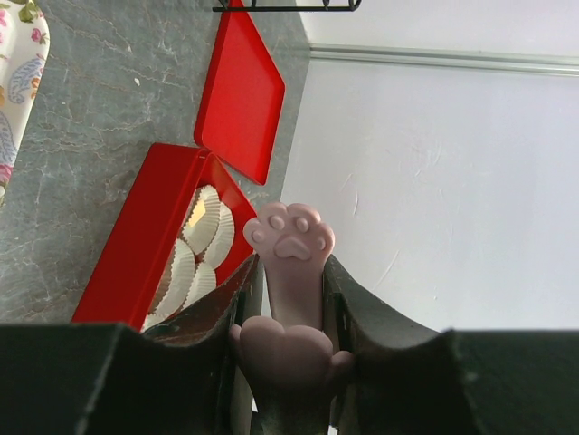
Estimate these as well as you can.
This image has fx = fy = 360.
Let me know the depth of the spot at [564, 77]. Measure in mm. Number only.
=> 746
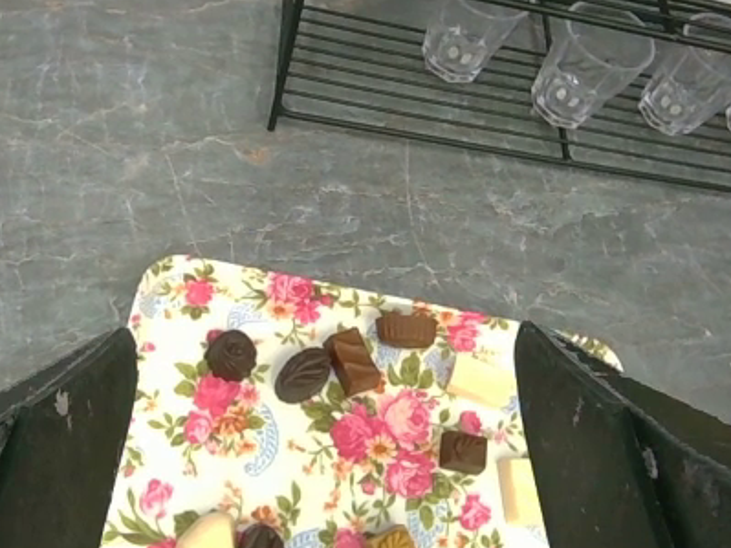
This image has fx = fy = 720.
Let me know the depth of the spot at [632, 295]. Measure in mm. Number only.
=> 496
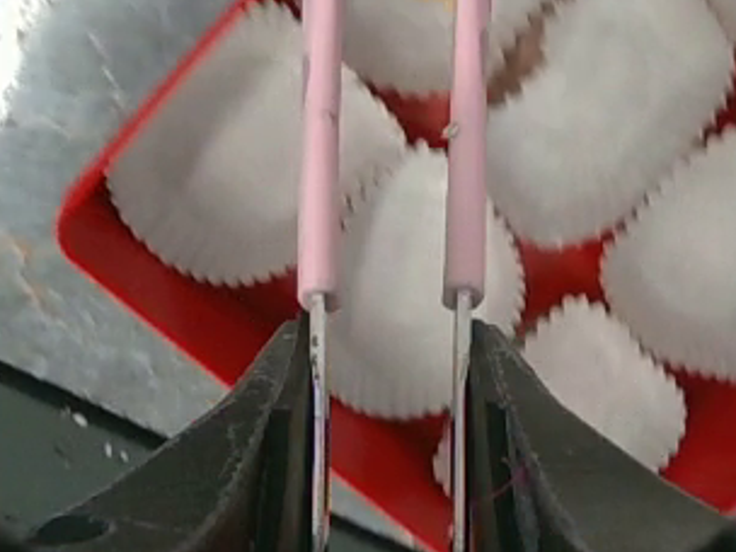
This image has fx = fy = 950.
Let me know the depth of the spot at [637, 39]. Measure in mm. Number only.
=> 284
